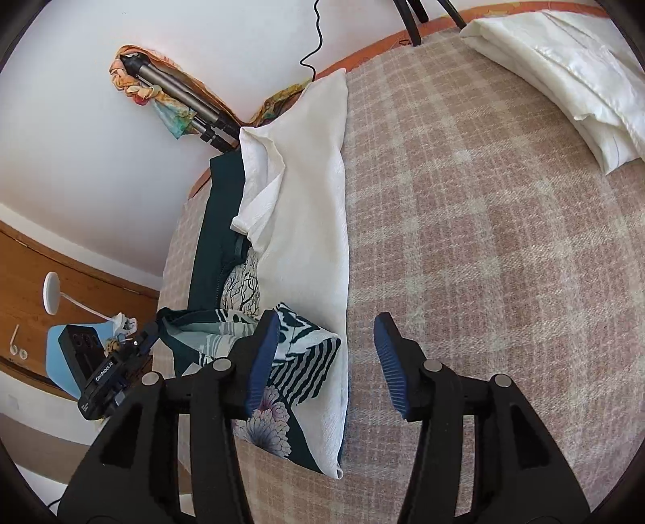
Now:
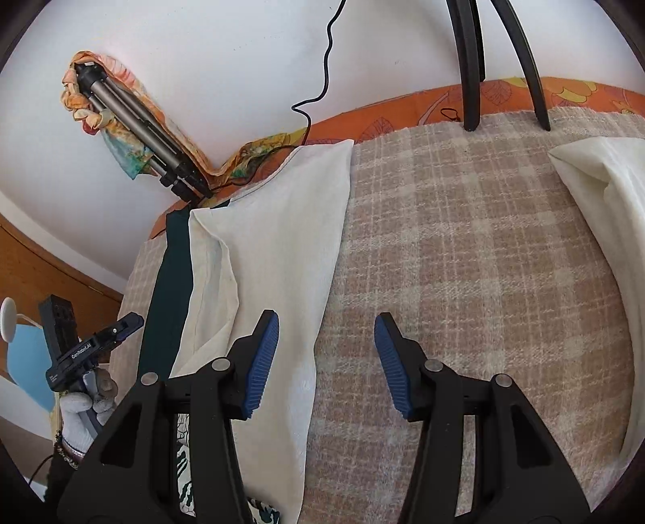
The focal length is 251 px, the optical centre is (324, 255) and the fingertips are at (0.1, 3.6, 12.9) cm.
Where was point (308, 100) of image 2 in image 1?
[310, 53]
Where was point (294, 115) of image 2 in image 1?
[302, 68]
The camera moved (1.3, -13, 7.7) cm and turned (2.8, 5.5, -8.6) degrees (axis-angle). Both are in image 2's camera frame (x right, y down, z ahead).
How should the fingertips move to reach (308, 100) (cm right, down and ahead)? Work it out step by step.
In image 1: (310, 53)
Lens distortion: too large to triangulate
Estimated depth ~ 24.1 cm
Right of the camera ~ -1.8 cm
Down from the camera ~ -17.3 cm
Offset = (right, down, depth) - fingertips = (-1.8, -17.3, 24.1) - (0.1, 3.6, 12.9) = (-1.9, -20.9, 11.2) cm
Would closing now pinch that exact spot? no
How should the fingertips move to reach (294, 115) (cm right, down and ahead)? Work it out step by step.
In image 1: (302, 68)
Lens distortion: too large to triangulate
Estimated depth ~ 27.2 cm
Right of the camera ~ -3.7 cm
Down from the camera ~ -17.3 cm
Offset = (right, down, depth) - fingertips = (-3.7, -17.3, 27.2) - (0.1, 3.6, 12.9) = (-3.8, -20.9, 14.3) cm
Would closing now pinch that exact spot? no
